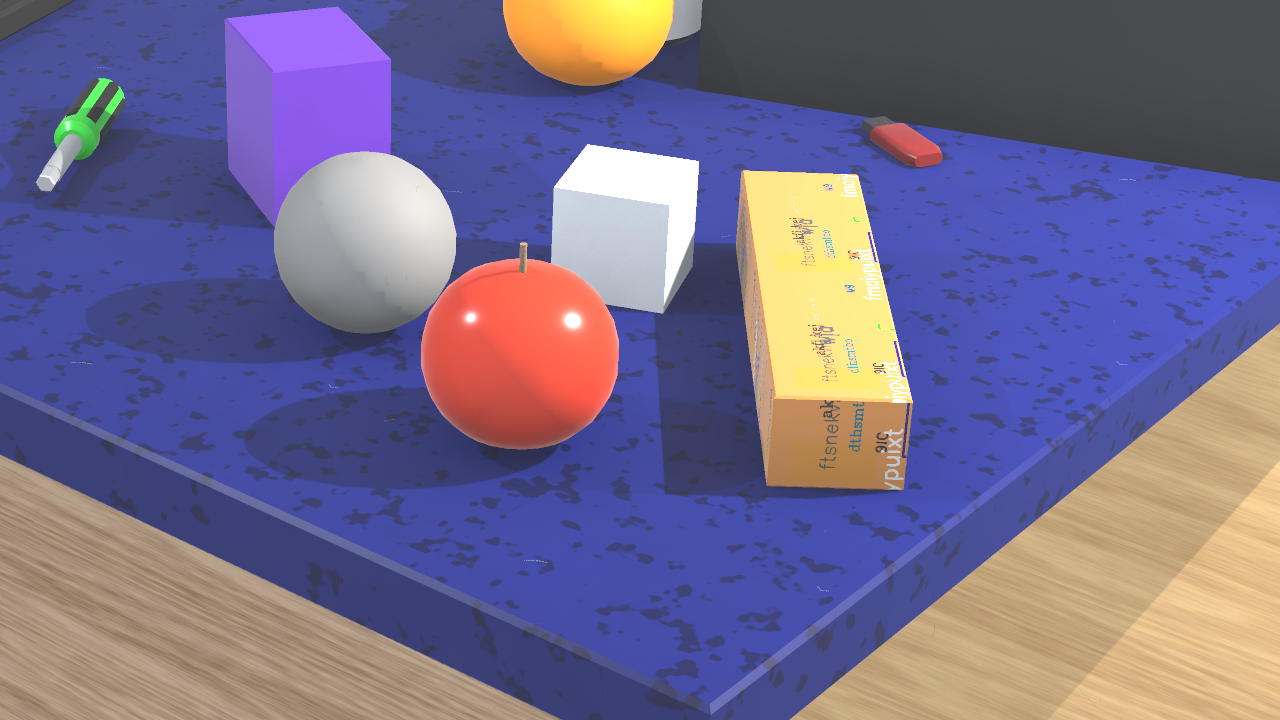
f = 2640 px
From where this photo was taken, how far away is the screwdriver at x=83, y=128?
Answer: 43.2 inches
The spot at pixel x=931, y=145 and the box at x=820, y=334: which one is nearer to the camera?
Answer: The box at x=820, y=334
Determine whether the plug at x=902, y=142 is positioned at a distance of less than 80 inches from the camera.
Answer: Yep
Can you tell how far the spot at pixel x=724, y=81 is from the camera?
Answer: 47.5 inches
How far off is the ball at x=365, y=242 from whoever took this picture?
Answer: 36.8 inches
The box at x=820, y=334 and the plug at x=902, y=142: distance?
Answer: 10.0 inches
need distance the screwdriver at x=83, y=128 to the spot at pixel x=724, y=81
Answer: 11.6 inches
